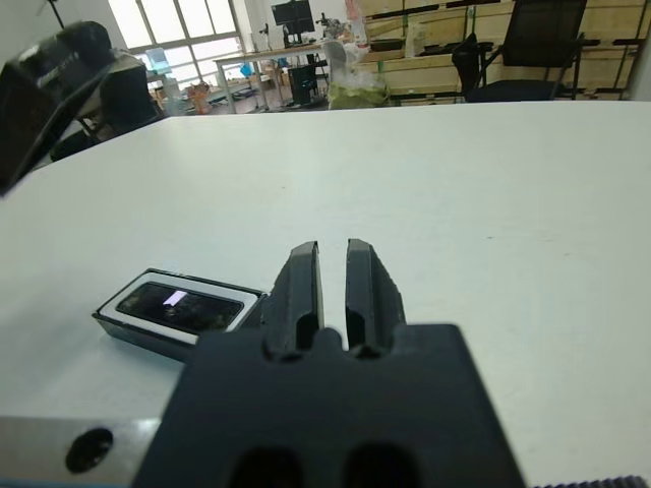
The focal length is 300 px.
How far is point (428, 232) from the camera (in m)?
0.253
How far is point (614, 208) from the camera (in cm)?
24.4
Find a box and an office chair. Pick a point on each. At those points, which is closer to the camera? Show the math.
Box: at (154, 328), depth: about 17.8 cm
Office chair: at (538, 46), depth: about 186.5 cm
Depths: 17.8 < 186.5
Answer: box
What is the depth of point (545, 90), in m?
1.767
